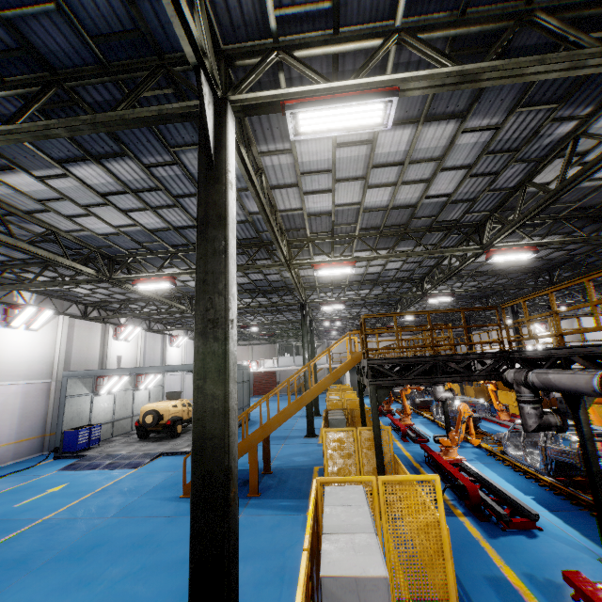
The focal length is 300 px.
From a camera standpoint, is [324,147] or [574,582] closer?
[574,582]

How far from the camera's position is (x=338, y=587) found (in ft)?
8.90

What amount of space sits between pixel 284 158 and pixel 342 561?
770 centimetres

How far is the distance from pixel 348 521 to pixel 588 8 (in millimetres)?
8027

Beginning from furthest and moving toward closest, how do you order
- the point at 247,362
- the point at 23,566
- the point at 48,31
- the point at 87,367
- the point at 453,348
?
the point at 247,362 > the point at 87,367 > the point at 453,348 > the point at 23,566 > the point at 48,31

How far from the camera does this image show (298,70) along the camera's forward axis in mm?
4805

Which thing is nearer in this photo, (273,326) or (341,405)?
(341,405)

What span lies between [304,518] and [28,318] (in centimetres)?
1748

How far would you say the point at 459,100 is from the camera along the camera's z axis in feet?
20.1

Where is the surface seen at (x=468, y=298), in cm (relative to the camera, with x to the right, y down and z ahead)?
(1444, -20, 2589)

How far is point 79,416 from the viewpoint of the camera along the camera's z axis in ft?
57.1

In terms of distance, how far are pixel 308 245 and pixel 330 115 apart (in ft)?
28.0

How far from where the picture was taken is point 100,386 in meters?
19.1

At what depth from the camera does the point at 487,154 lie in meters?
7.71

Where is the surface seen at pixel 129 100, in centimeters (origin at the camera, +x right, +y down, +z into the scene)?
(-279, -327, 489)

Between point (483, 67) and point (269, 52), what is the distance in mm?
3224

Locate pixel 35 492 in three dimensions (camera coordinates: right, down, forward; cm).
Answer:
(-1000, 720, 1133)

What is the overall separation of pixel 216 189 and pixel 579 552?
990 cm

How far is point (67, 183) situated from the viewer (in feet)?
26.5

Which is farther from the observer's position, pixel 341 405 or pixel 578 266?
pixel 578 266

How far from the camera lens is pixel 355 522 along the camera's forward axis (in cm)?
362

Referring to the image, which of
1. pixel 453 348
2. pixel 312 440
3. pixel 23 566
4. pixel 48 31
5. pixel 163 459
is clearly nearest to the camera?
pixel 48 31

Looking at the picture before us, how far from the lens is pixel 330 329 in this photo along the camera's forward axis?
34.1 m
